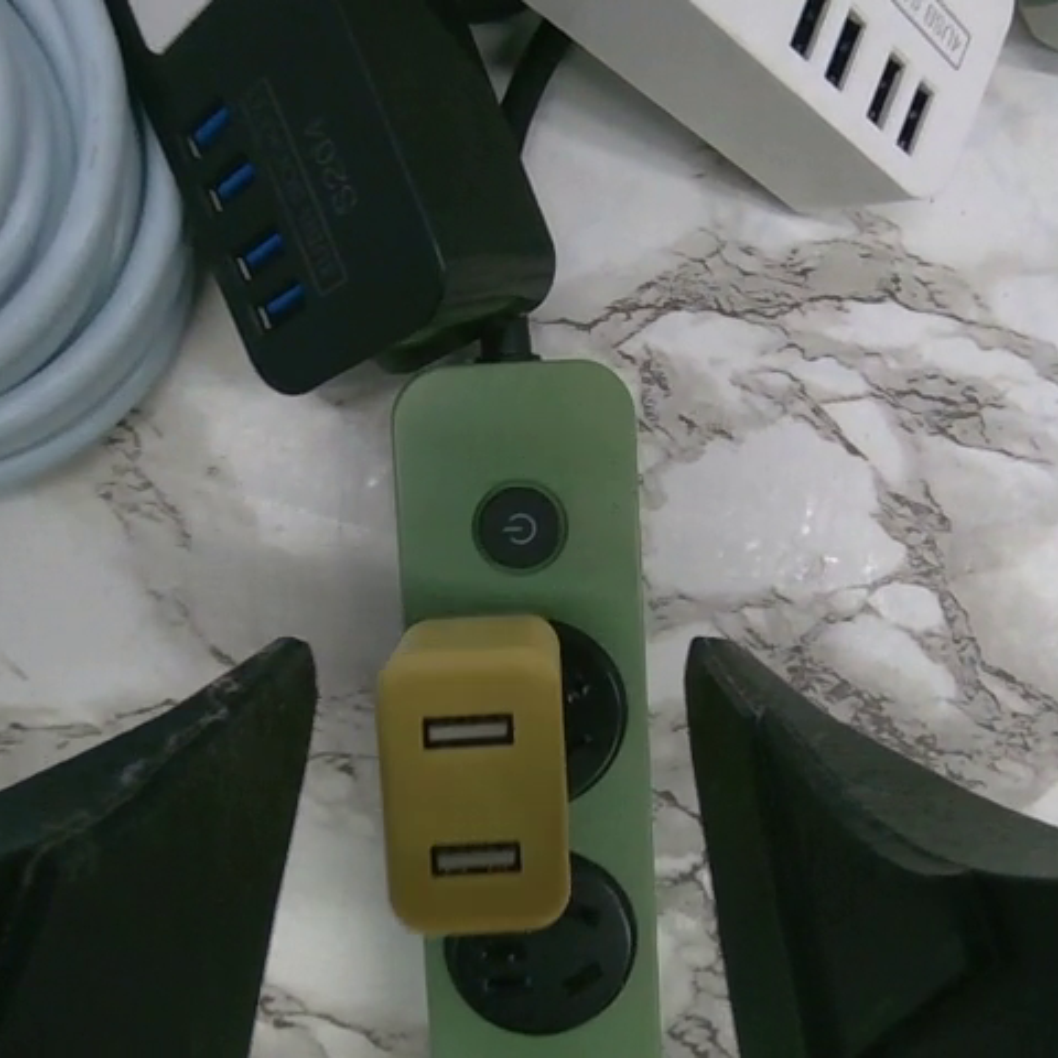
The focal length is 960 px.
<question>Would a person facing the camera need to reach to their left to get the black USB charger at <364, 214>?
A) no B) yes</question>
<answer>A)</answer>
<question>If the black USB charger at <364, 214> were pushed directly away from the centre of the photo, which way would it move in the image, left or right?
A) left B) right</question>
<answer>A)</answer>
